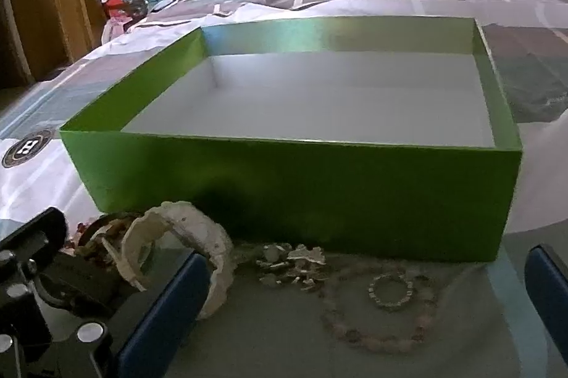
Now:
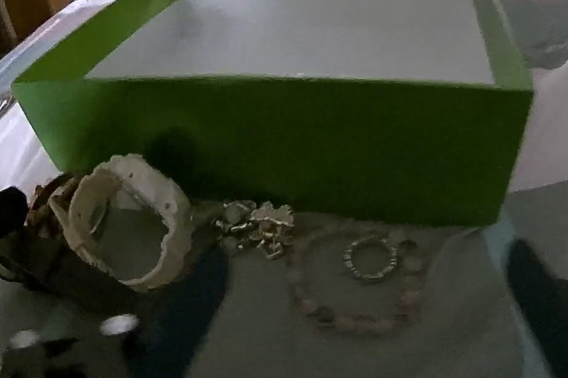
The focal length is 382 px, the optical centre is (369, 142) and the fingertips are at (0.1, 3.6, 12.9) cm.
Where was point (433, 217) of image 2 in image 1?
[443, 256]
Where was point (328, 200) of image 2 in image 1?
[354, 243]
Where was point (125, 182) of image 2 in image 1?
[177, 225]
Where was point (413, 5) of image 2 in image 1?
[424, 68]
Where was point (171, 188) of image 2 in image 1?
[219, 231]
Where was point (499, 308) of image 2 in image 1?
[501, 330]
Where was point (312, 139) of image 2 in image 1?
[341, 196]
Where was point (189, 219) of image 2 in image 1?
[234, 258]
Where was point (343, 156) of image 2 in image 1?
[367, 209]
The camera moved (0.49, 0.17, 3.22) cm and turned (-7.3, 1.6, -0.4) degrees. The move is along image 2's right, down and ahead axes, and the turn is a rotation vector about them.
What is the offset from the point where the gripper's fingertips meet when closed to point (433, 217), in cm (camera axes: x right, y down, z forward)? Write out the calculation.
Match in image 1: (443, 256)
Lens distortion: too large to triangulate
Depth ≈ 16.3 cm
Right of the camera = (x - centre x) × depth / focal length = (433 - 369) × 16.3 / 382 = 2.7 cm
Down from the camera = (y - centre y) × depth / focal length = (217 - 142) × 16.3 / 382 = 3.2 cm
From the fingertips = (right, down, depth) - fingertips = (2.7, 3.2, 16.3) - (0.1, 3.6, 12.9) = (2.6, -0.4, 3.4) cm
Would the fingertips close on that exact spot? no
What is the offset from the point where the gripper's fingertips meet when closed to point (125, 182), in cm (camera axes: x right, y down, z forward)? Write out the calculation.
Match in image 1: (177, 225)
Lens distortion: too large to triangulate
Depth ≈ 14.1 cm
Right of the camera ≈ -10.7 cm
Down from the camera ≈ 1.8 cm
From the fingertips = (right, down, depth) - fingertips = (-10.7, 1.8, 14.1) - (0.1, 3.6, 12.9) = (-10.8, -1.8, 1.2) cm
Would the fingertips close on that exact spot? no
